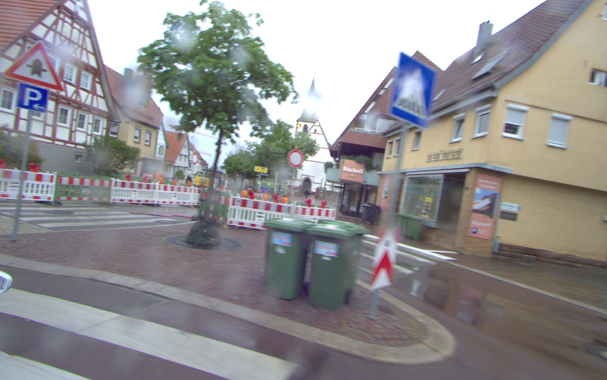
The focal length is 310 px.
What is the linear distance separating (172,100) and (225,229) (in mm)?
4431

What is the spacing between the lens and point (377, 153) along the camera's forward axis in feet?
87.9

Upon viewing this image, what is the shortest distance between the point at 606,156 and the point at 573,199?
77.9 inches

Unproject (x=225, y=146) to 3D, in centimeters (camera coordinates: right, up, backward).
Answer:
(-193, 122, -760)

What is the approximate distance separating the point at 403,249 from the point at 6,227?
838 cm

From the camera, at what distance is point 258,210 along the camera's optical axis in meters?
10.6

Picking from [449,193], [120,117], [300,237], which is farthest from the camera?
[120,117]

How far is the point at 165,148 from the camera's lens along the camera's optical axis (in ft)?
190

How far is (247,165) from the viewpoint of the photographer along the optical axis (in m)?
31.4

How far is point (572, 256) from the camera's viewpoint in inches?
501

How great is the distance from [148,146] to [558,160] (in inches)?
1227

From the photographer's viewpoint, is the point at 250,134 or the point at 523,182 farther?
the point at 523,182

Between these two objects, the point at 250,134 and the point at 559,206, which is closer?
the point at 250,134

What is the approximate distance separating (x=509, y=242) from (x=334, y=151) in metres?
21.7

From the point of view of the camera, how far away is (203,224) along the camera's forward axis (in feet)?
24.9

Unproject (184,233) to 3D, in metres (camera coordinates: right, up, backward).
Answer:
(-3.30, -0.93, -8.56)

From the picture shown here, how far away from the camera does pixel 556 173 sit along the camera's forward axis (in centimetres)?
1220

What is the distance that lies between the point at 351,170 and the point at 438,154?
35.9 feet

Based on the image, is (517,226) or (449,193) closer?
(517,226)

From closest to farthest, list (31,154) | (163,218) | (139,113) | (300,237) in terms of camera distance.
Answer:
1. (300,237)
2. (163,218)
3. (31,154)
4. (139,113)

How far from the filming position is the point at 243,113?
22.9 feet

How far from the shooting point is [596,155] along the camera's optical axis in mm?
12325

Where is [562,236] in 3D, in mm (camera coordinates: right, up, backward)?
(10441, -1466, -12663)
